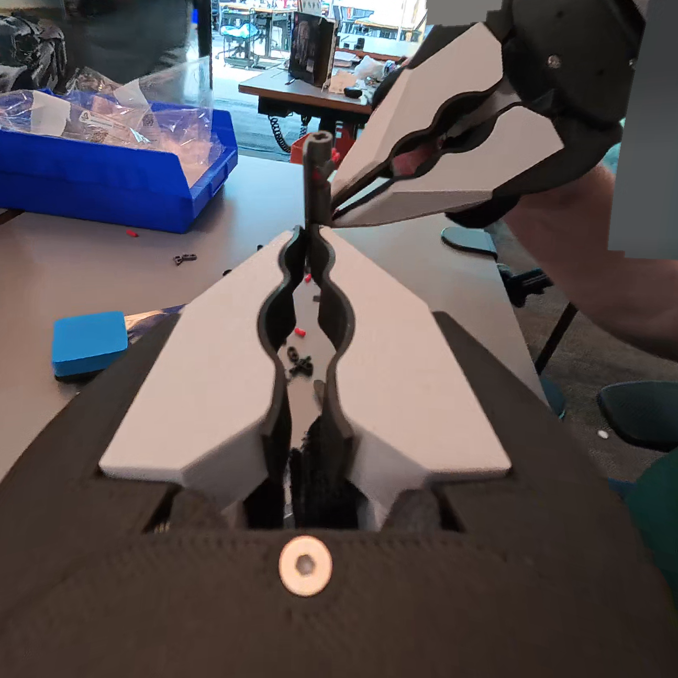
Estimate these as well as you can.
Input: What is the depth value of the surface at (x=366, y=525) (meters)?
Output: about 0.251 m
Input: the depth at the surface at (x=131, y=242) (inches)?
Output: about 17.8 in
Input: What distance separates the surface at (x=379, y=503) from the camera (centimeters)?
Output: about 7.9 cm
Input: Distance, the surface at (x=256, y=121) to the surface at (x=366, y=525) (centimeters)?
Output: about 386.2 cm
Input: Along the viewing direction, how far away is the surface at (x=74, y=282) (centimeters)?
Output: about 38.5 cm
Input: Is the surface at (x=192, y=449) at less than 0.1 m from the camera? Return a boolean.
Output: true
